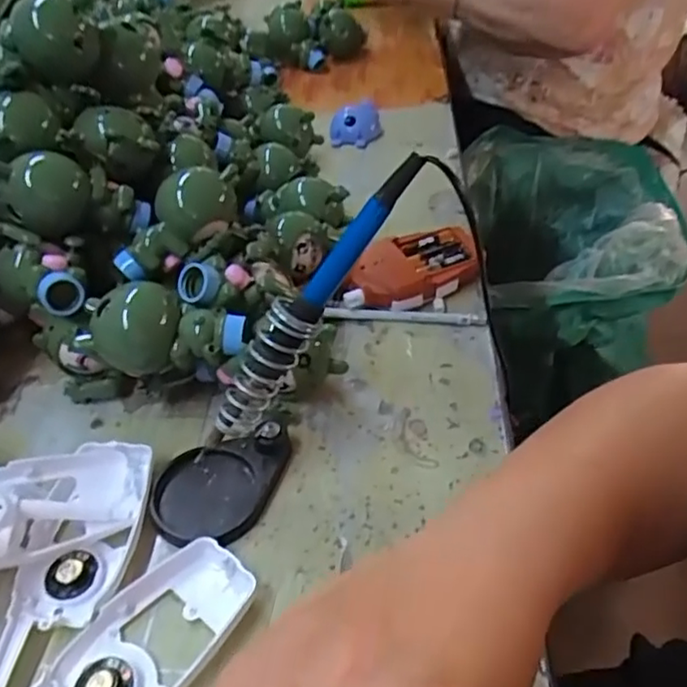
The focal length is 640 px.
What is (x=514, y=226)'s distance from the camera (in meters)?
1.02

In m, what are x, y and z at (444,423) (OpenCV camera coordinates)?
(0.068, 0.053, 0.430)

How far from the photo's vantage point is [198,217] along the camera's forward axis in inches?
17.49

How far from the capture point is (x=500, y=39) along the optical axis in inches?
36.84

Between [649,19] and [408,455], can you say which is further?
[649,19]

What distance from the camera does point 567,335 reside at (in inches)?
31.36

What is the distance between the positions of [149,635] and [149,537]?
6.1cm

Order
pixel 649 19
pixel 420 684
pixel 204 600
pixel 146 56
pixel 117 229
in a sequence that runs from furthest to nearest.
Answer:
1. pixel 649 19
2. pixel 146 56
3. pixel 117 229
4. pixel 204 600
5. pixel 420 684

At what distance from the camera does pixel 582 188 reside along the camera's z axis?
103.3 centimetres

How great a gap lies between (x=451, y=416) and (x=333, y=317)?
0.13m

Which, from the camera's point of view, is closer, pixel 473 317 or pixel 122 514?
pixel 122 514

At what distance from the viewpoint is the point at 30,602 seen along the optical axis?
1.118 feet

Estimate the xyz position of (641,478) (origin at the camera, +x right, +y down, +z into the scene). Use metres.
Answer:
(0.124, 0.056, 0.269)

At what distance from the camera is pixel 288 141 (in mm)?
704

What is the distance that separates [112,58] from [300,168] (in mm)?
173

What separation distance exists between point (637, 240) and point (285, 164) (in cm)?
48.9

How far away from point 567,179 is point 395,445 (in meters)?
0.75

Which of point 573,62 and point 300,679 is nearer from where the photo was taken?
point 300,679

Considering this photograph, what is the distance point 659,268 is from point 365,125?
1.363 ft

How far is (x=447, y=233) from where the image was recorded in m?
0.54

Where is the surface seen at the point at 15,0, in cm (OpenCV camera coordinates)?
(-23.6, -24.7, 46.3)

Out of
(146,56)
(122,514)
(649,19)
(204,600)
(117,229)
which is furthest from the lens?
(649,19)

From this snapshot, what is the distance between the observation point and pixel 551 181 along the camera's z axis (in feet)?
3.31
